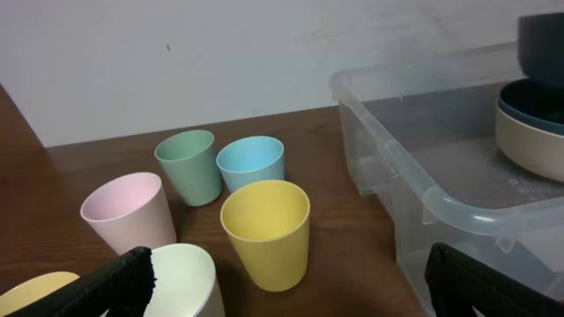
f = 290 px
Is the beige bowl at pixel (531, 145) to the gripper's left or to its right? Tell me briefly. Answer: Confirmed: right.
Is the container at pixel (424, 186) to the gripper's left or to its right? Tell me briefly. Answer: Confirmed: right.
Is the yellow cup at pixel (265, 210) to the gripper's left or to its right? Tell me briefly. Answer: Confirmed: left.
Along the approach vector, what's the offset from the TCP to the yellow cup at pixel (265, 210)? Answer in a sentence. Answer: That'd be 163 mm.
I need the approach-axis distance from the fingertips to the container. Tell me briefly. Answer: The container: 73 mm.
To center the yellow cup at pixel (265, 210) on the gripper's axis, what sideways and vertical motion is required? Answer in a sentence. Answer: You'd move 18 mm left and 99 mm down.
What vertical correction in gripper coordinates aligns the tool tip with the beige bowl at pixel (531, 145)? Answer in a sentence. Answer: You'd move 51 mm down.
